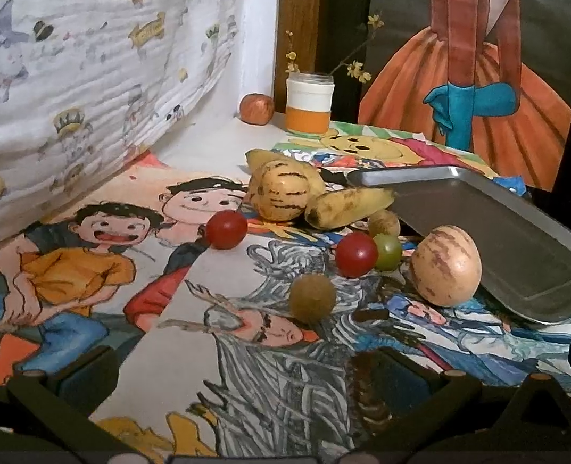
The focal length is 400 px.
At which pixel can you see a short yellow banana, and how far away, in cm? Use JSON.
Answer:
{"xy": [346, 207], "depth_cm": 33.9}

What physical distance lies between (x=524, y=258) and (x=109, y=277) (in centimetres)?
35.6

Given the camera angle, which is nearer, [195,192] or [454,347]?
[454,347]

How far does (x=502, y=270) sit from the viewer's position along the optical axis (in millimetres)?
305

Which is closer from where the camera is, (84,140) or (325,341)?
(325,341)

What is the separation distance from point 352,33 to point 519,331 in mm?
836

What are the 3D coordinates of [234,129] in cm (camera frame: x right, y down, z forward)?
(-8.5, -17.8, 66.1)

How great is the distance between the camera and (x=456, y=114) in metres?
0.905

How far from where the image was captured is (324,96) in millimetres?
648

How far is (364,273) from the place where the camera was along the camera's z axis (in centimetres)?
26.9

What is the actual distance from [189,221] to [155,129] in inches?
5.83

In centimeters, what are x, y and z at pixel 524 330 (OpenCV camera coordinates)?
(17.2, 6.6, 23.6)

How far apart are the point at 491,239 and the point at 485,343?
0.171 meters

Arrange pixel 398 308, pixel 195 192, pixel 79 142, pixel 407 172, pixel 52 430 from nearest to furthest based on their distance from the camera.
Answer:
pixel 52 430, pixel 398 308, pixel 79 142, pixel 195 192, pixel 407 172

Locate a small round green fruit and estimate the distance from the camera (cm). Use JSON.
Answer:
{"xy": [388, 251], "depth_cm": 28.2}

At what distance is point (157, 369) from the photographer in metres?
0.169

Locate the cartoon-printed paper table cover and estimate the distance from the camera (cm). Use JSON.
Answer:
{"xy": [69, 289], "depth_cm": 21.4}

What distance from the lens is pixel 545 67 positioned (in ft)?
2.619

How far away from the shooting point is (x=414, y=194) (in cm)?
44.5

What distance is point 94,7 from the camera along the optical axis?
0.243m
